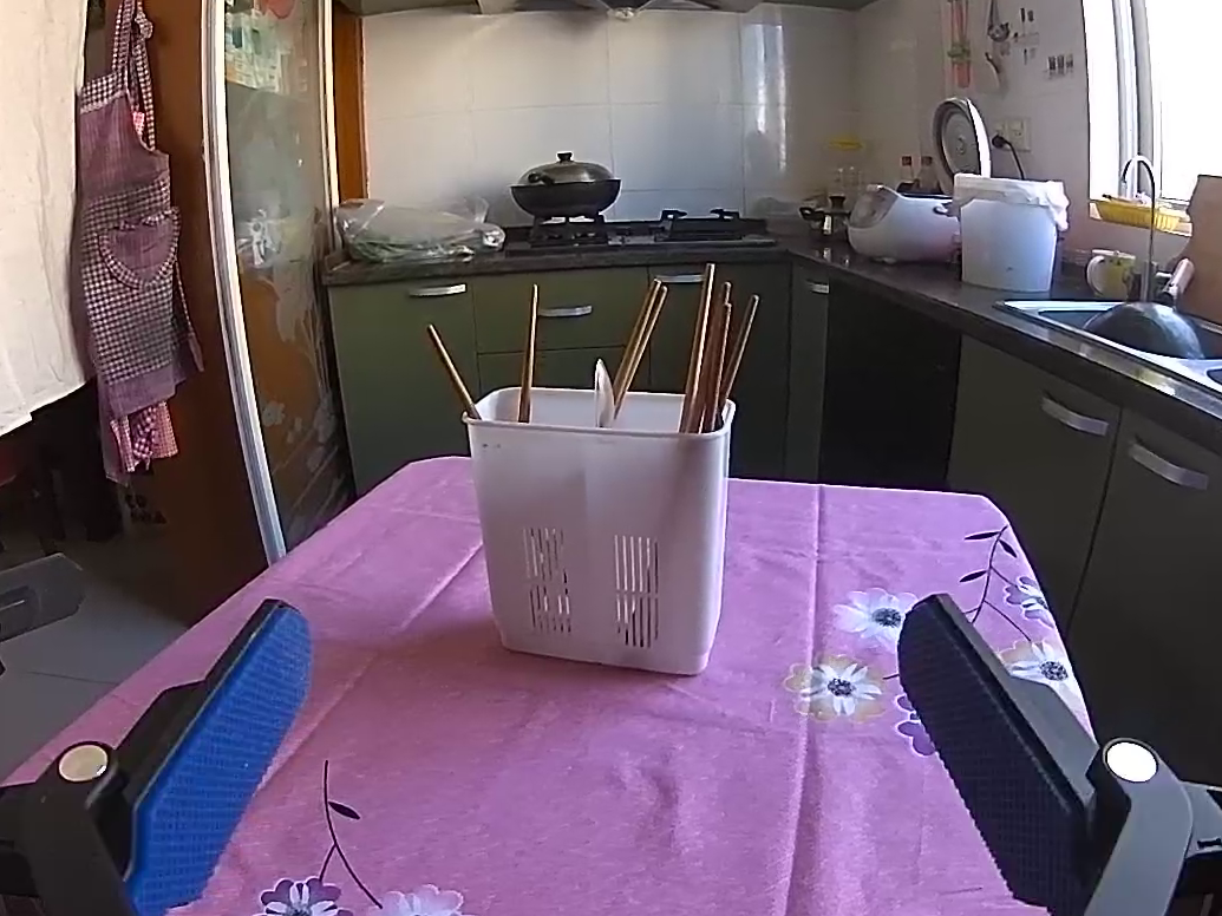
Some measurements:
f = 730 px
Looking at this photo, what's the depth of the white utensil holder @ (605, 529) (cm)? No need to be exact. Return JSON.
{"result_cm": 39}
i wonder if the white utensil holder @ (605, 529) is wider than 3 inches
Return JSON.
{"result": true}
